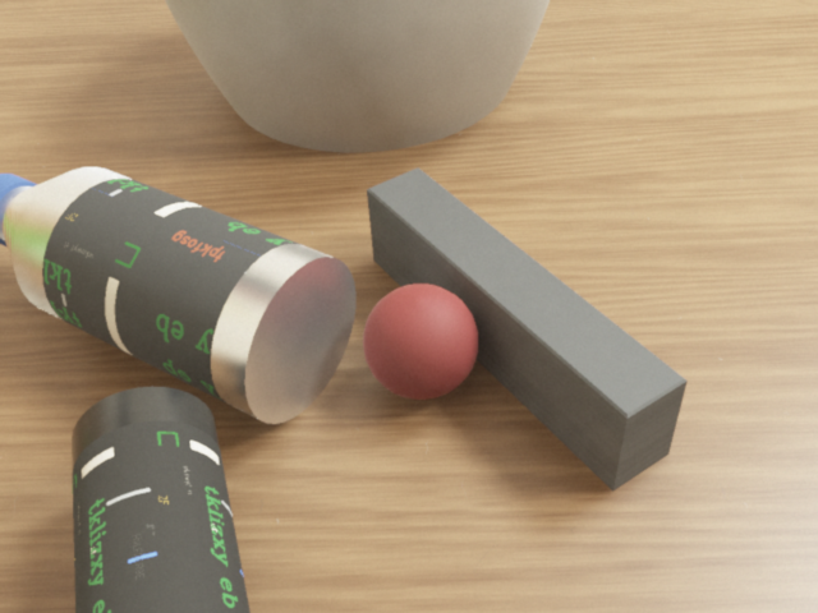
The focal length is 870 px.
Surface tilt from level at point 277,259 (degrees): 7
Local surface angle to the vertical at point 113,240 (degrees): 63
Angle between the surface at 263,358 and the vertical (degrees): 0
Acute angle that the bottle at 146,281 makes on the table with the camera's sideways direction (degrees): 32
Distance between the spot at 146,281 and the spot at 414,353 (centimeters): 9.7
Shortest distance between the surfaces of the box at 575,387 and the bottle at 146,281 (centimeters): 3.2
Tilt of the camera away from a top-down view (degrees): 47
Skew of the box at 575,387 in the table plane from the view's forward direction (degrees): 31
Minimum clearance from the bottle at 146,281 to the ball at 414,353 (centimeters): 0.9
